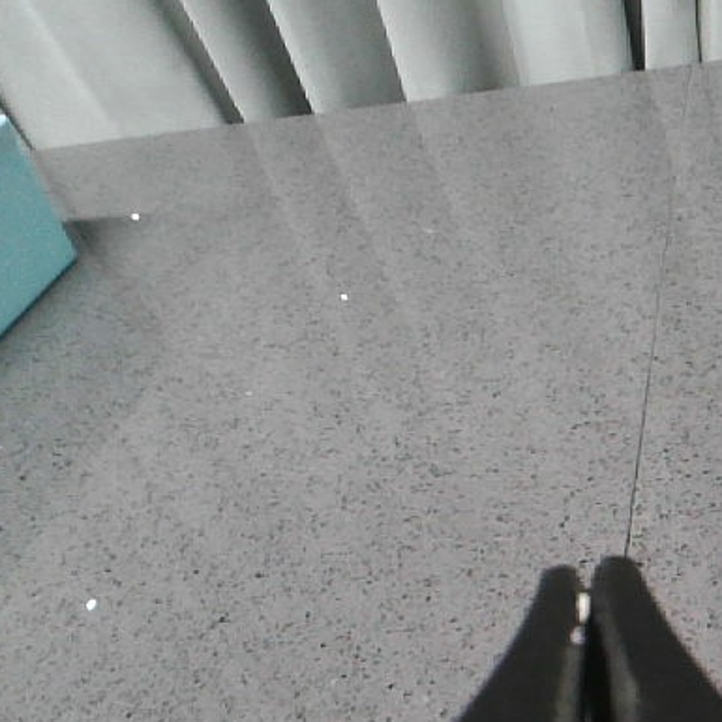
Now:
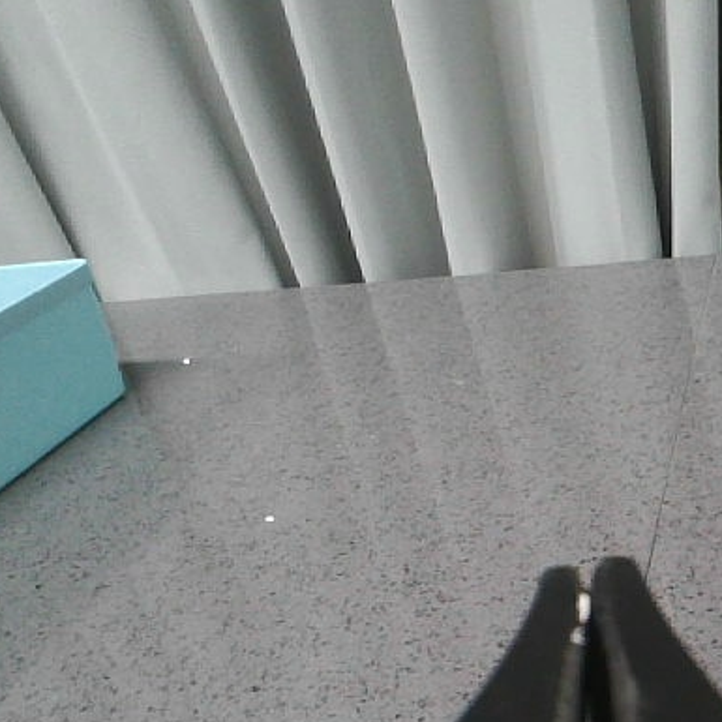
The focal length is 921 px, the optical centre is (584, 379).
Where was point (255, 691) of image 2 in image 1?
[260, 577]
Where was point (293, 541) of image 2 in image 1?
[277, 416]
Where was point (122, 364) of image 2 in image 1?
[68, 224]
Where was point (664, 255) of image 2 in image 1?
[636, 68]
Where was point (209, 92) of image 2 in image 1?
out of view
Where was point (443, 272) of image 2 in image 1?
[397, 98]
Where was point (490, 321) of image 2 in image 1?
[454, 156]
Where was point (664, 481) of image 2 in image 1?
[652, 334]
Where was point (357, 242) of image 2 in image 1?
[299, 68]
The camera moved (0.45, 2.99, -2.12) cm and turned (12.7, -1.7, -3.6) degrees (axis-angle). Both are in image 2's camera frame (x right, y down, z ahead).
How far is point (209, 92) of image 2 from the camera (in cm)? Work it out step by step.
Same point in image 1: out of view, so can't triangulate
Depth ~ 79.1 cm
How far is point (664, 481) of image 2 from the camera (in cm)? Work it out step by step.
Same point in image 1: (652, 334)
Lens distortion: small
With the camera's turn undone = (652, 334) rotated by (-12.7, 1.7, 3.6) degrees = (677, 545)
Disparity in y = 545 - 481 = 64 px
Pixels from centre = 545 - 379 = 166 px
Depth = (focal length * move down - pixels from centre * move ahead) / disparity = (921 * 2.99 - 166 * (-2.12)) / 64 = (2753.79 - (-351.92)) / 64 = 3105.71 / 64 = 48.5 cm
